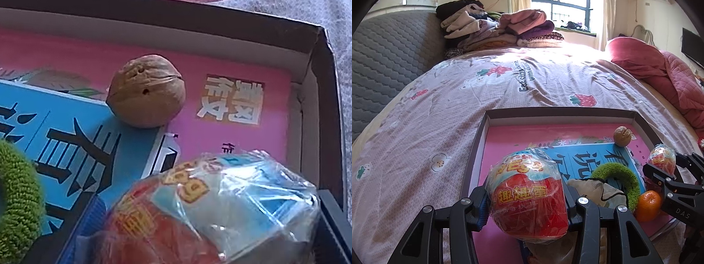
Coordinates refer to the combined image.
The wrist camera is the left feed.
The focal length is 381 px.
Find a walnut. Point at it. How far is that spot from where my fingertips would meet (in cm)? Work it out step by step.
Where the fingertips would meet: pixel (210, 203), depth ≈ 12.9 cm
Walnut: pixel (146, 98), depth ≈ 16.0 cm
Ahead = object depth - fingertip depth = 16.0 - 12.9 = 3.1 cm
Right of the fingertips ≈ -2.7 cm
Down from the fingertips ≈ -3.7 cm
Distance = sqrt(ahead^2 + right^2 + down^2) = sqrt(3.1^2 + (-2.7)^2 + (-3.7)^2) = 5.5 cm
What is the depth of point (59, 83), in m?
0.193
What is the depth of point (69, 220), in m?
0.097
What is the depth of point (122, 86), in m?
0.163
